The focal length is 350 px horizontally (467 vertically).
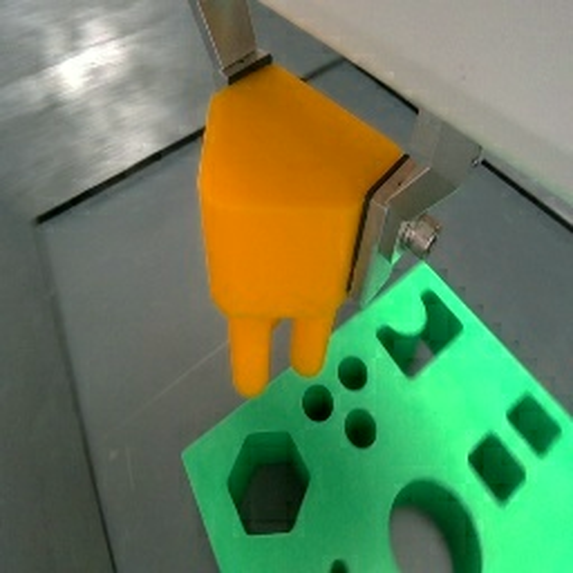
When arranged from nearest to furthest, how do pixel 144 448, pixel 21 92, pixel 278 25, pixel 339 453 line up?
pixel 339 453
pixel 144 448
pixel 21 92
pixel 278 25

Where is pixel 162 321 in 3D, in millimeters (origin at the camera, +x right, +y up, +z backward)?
(-117, -24, -349)

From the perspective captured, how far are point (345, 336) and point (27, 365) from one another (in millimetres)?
268

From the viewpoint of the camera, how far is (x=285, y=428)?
9.47 inches

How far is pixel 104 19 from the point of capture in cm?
43.5

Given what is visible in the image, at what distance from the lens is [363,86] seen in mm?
546

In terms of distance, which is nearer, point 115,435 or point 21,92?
point 115,435

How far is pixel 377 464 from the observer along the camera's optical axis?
8.90 inches

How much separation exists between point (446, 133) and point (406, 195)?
0.017 metres

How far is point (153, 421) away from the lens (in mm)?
299

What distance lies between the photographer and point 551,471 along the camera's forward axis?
21.8 cm

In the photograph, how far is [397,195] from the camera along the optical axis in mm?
104

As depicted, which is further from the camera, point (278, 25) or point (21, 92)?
point (278, 25)

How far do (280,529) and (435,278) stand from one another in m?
0.194

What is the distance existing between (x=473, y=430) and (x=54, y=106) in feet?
1.652

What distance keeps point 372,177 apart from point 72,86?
0.451 m

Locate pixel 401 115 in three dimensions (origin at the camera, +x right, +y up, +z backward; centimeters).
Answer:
(17.6, 18.7, -50.2)

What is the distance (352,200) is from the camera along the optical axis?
11.6 centimetres

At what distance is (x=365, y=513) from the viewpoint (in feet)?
0.696

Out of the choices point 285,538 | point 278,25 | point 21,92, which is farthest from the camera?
point 278,25

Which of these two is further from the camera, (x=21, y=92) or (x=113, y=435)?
(x=21, y=92)

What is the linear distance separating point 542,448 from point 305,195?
0.781ft

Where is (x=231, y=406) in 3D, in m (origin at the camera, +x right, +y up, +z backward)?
(-0.042, -0.076, -0.303)
